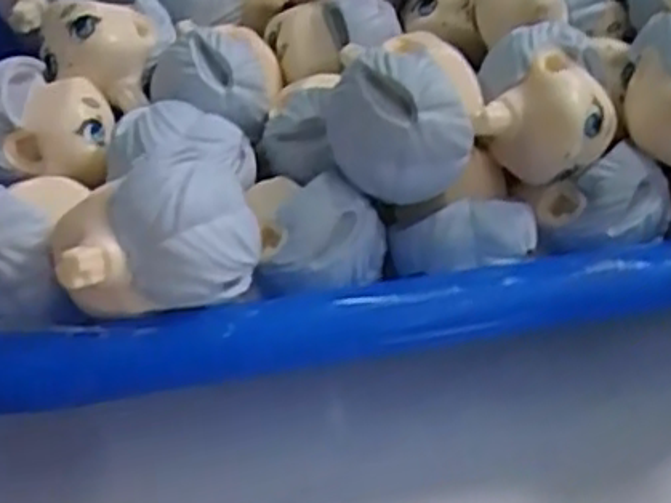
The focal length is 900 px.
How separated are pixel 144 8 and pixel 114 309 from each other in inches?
2.80

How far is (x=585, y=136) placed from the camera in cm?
13.8

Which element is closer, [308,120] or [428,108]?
[428,108]

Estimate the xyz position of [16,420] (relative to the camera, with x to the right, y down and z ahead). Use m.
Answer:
(-0.043, 0.023, 0.124)

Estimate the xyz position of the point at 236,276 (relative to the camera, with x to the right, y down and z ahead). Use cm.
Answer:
(-1.4, 0.4, 12.8)

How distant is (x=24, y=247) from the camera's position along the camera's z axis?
13.0 centimetres

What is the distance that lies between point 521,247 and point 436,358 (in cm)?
2.3

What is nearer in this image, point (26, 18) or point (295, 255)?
point (295, 255)

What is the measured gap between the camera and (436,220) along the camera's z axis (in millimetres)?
141

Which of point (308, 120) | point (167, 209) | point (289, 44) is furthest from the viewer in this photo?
point (289, 44)

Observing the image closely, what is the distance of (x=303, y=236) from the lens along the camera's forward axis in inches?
5.41

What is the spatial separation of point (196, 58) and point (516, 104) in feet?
0.190

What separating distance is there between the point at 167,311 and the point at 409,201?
0.041 m

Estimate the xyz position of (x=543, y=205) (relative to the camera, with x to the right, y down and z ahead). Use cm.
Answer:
(3.6, -0.8, 15.1)

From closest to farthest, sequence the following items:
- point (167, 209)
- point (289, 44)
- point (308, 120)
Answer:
point (167, 209) < point (308, 120) < point (289, 44)

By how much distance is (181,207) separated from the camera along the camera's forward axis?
12.1 centimetres

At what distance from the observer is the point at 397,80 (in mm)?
130

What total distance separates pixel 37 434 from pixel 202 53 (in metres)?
0.072

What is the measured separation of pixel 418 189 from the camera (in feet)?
0.454

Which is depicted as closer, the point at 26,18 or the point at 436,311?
the point at 436,311

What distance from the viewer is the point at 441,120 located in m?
0.131

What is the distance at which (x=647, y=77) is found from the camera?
14.7 cm

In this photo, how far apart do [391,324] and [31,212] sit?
0.179ft
